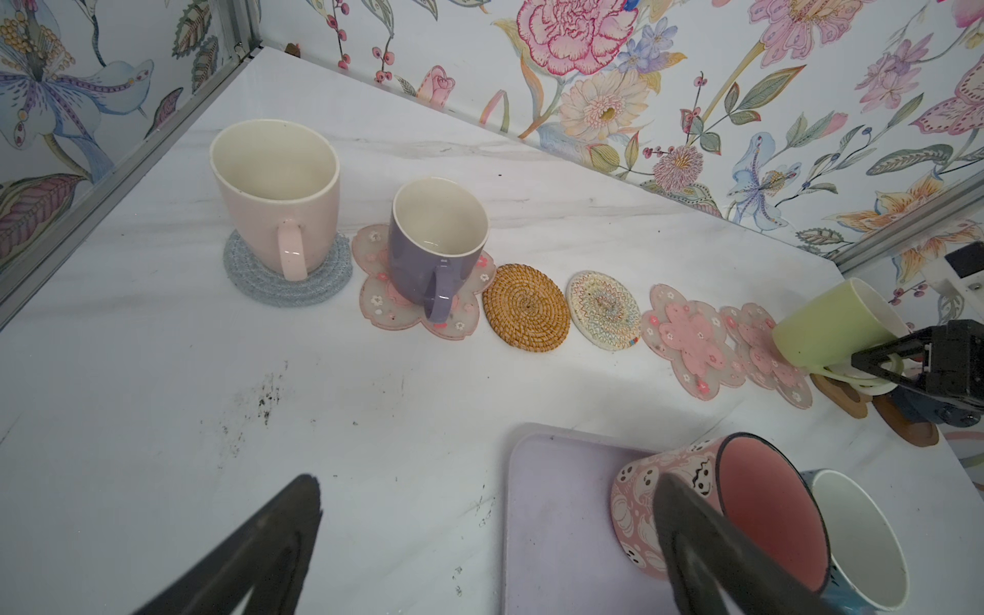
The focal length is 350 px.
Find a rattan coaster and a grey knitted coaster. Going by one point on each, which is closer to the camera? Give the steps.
Rattan coaster: pixel (528, 312), depth: about 38.7 cm
Grey knitted coaster: pixel (258, 280), depth: about 30.4 cm
Depths: 30.4 < 38.7
Closer: grey knitted coaster
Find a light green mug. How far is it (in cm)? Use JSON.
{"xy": [848, 321], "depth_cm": 40.6}
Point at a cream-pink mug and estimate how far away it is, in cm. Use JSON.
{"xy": [274, 163], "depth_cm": 28.0}
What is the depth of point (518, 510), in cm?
28.1
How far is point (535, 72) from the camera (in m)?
0.530
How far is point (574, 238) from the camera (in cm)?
48.5
